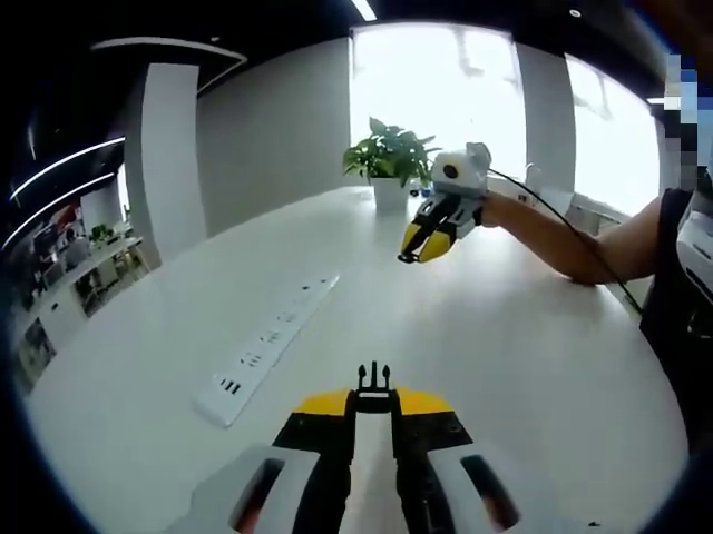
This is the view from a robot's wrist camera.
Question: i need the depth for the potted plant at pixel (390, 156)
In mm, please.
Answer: 746

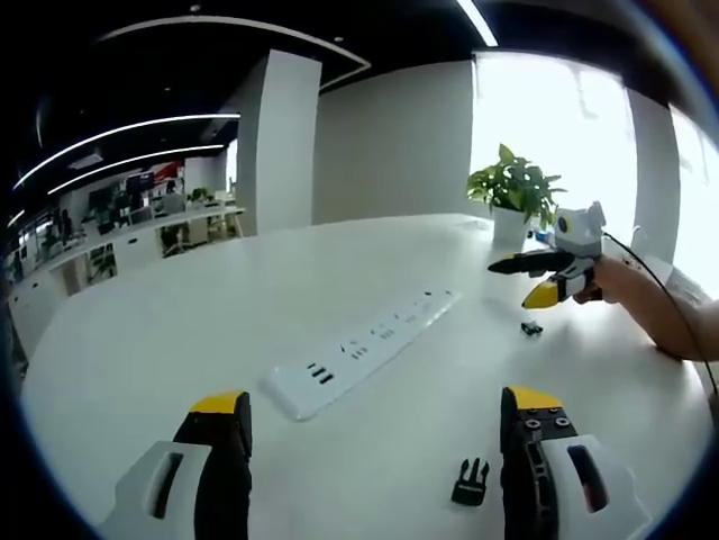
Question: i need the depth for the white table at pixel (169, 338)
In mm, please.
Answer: 195

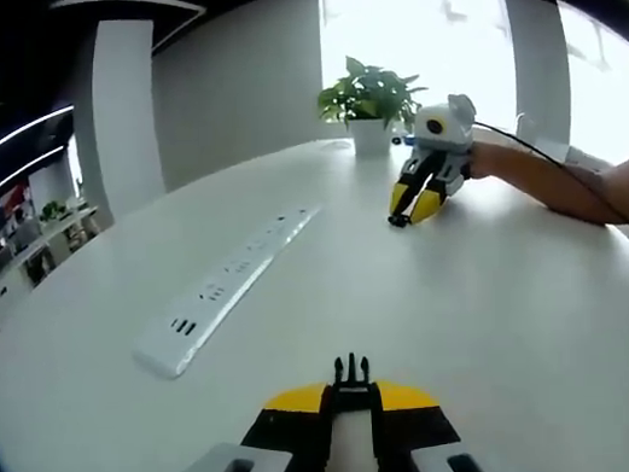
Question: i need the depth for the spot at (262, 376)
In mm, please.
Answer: 129

